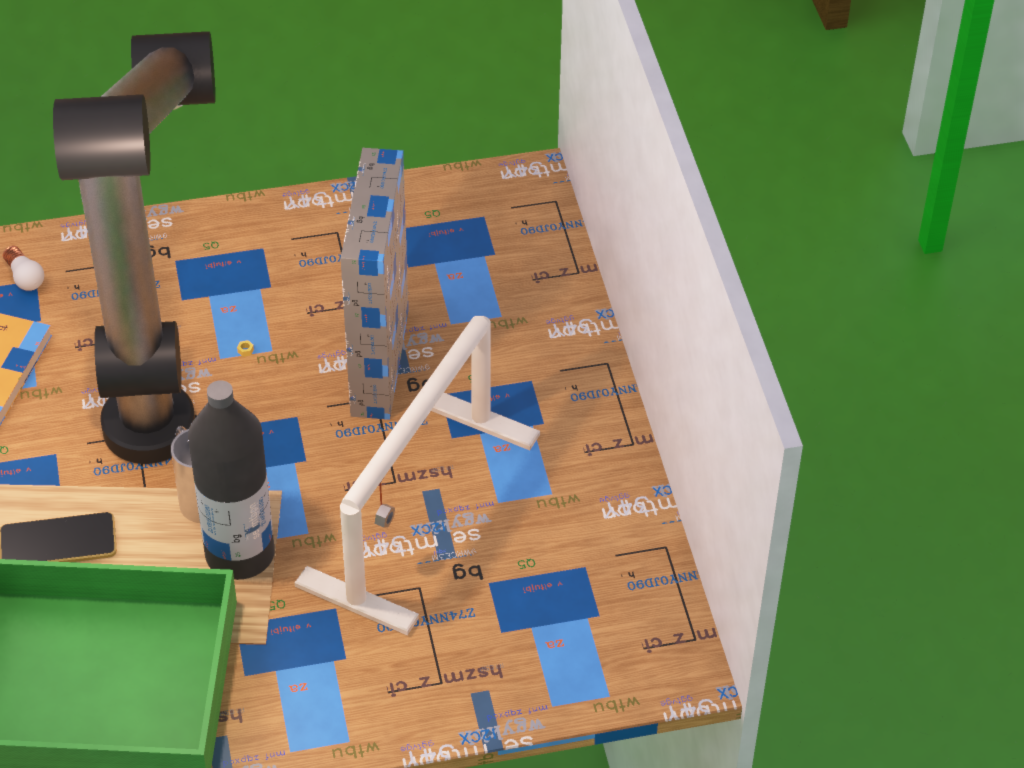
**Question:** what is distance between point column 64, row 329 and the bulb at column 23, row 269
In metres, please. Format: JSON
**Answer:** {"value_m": 0.10}

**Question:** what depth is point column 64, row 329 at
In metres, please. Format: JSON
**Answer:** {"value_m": 3.28}

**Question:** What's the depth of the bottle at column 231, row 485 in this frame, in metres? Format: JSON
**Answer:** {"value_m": 2.87}

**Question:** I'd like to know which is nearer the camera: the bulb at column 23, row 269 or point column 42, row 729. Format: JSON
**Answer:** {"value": "point column 42, row 729"}

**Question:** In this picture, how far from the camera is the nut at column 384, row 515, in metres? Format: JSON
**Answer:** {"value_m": 2.93}

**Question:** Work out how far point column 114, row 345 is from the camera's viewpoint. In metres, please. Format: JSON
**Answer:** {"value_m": 3.00}

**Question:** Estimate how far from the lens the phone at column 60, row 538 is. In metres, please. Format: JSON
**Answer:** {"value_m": 3.04}

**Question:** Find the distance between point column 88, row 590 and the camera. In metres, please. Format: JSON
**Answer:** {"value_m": 2.97}

